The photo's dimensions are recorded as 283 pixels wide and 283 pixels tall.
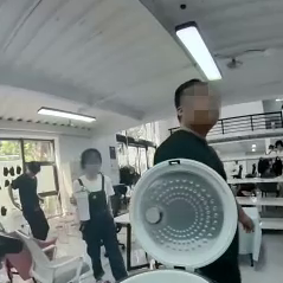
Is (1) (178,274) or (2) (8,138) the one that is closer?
(1) (178,274)

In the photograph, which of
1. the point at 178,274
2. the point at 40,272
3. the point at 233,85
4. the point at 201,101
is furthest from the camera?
the point at 233,85

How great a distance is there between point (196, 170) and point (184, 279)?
25.1 centimetres

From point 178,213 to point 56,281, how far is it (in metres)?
1.44

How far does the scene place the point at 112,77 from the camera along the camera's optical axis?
2814 millimetres

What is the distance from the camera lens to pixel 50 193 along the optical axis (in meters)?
4.24

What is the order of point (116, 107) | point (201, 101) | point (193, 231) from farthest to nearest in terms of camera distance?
point (116, 107) > point (201, 101) > point (193, 231)

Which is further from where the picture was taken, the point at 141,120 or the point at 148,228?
the point at 141,120

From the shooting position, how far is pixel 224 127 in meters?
6.15

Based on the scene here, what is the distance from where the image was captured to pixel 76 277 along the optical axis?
1.24 metres

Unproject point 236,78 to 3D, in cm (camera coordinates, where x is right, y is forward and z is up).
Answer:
(151.6, 284.4, 111.5)

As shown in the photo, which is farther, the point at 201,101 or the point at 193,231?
the point at 201,101

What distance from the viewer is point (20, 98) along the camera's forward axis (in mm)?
2926

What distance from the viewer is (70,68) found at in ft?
7.99

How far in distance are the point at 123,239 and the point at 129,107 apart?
272.6 cm

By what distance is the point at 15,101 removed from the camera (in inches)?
116.41

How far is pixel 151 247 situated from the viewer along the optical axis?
39.9 cm

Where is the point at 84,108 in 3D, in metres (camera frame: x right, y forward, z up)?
(-1.074, 3.501, 0.661)

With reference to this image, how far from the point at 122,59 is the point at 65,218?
147.86 inches

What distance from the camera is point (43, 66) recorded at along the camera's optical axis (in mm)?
2277

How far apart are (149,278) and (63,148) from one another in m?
4.70

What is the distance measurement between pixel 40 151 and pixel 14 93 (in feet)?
7.35

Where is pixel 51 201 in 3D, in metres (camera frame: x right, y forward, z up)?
(-2.367, 4.187, -1.430)
